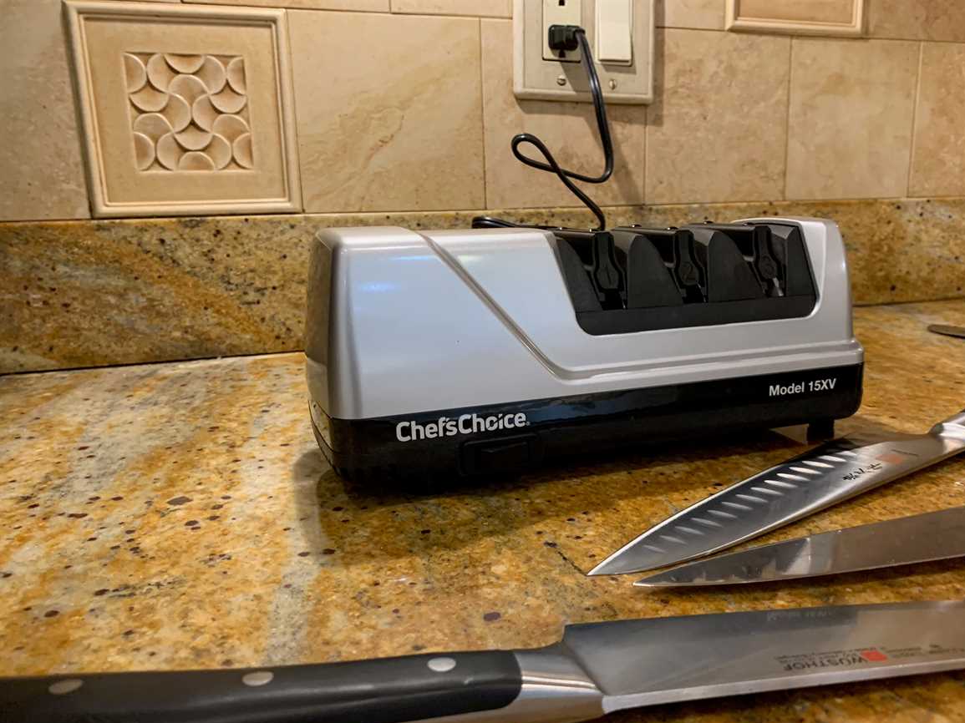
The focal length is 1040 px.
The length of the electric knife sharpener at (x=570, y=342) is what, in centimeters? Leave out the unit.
23.7
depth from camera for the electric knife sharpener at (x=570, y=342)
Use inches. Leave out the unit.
17.8
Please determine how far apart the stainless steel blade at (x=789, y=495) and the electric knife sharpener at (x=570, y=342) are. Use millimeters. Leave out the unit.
114
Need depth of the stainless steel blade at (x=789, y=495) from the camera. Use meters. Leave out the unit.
0.442
